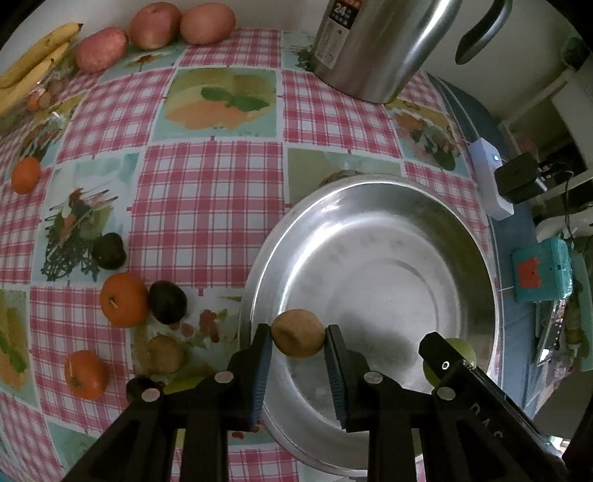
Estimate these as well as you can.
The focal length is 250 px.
Could you check if pixel (460, 192) is closer to the camera than 0.1 m? Return a boolean. Answer: False
How far back from the lens is pixel (281, 86)? Answer: 0.221 m
For this image, is pixel (113, 138) less than 0.36 m away from the camera? Return a boolean. Answer: True
